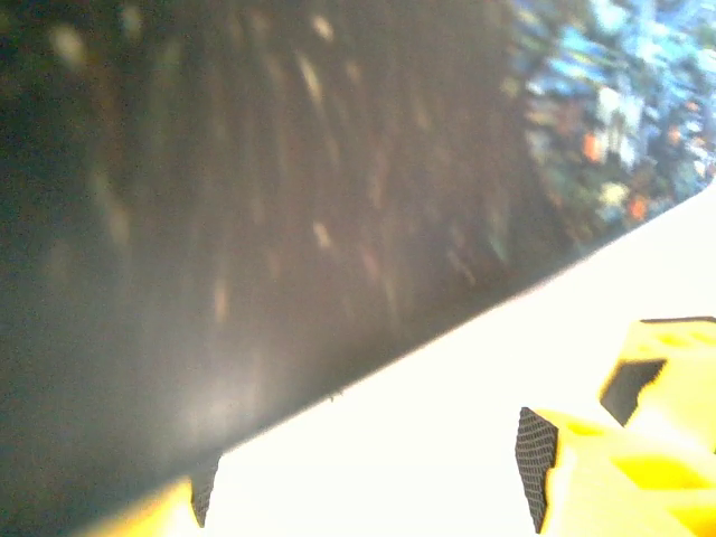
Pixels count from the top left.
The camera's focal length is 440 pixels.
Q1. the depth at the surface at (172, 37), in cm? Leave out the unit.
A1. 8.7

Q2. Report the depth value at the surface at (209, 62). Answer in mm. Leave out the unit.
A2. 93

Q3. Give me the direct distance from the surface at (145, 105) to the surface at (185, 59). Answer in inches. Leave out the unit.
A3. 0.5

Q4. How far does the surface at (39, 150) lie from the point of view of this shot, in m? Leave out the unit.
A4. 0.076

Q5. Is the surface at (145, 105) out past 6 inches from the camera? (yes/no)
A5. No

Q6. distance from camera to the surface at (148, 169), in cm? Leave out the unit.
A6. 8.7

